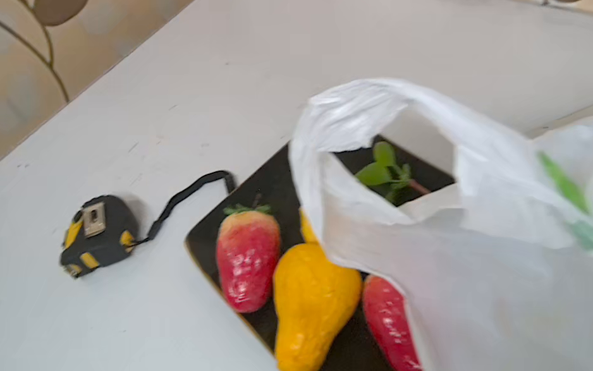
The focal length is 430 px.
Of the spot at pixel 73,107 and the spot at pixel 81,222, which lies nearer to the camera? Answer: the spot at pixel 81,222
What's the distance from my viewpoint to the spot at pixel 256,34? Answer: 58.3 centimeters
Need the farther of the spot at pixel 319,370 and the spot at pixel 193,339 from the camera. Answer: the spot at pixel 193,339
